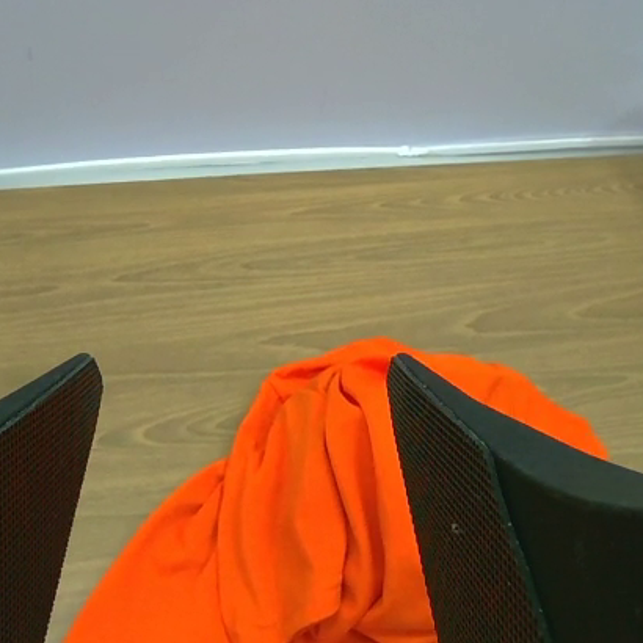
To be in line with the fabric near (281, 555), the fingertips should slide 0.6 inches to the right.
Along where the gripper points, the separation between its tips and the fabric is 1.2 inches.
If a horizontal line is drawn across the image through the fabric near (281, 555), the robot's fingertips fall above it.
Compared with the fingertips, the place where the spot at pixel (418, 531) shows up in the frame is lower.
